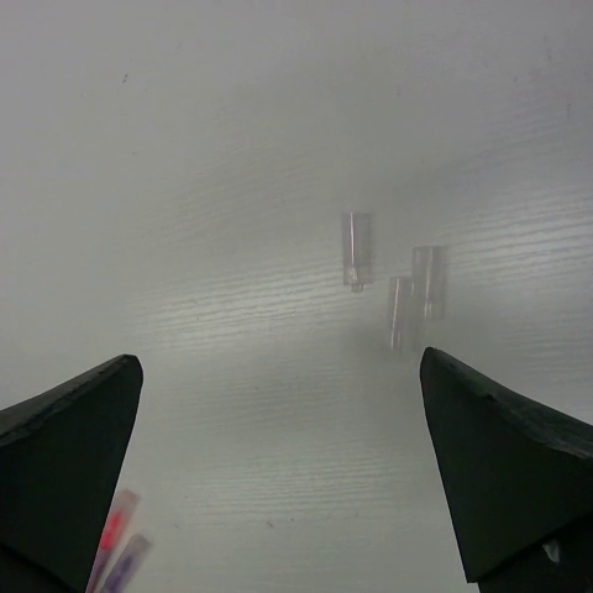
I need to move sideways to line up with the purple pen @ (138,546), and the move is 9.9 cm left.
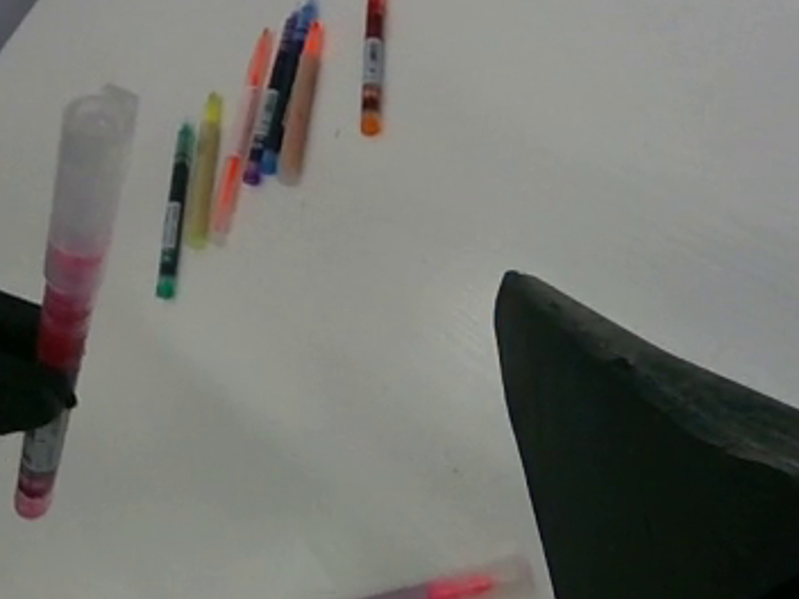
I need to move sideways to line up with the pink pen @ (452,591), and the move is 7.6 cm right.
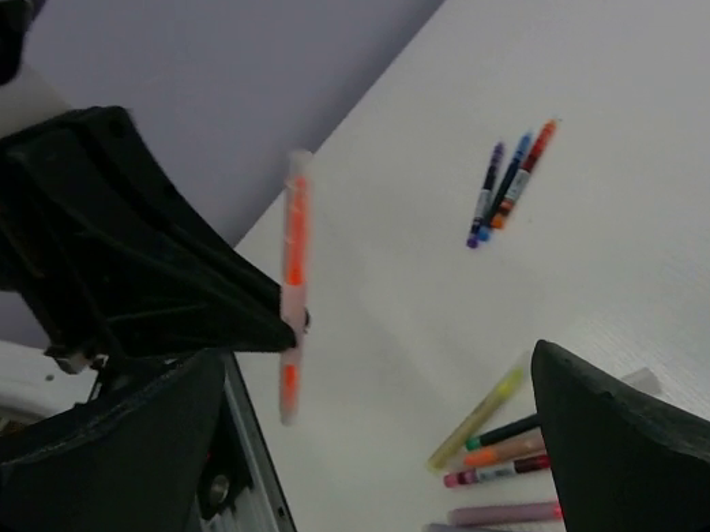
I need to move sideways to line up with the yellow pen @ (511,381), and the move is 9.3 cm right.
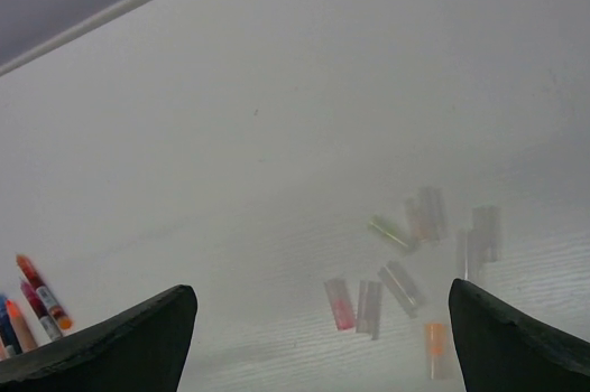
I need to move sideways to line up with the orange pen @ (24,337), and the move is 31.4 cm left.
